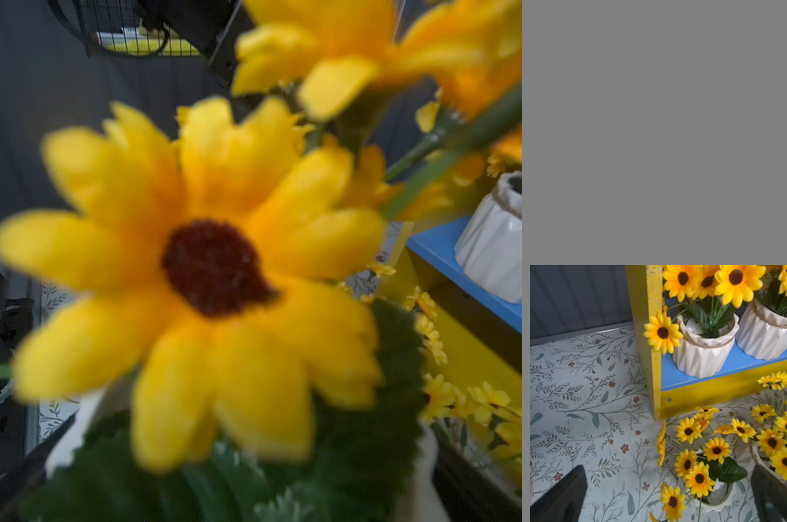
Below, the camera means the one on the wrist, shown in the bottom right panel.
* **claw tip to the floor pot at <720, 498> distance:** 0.222 m.
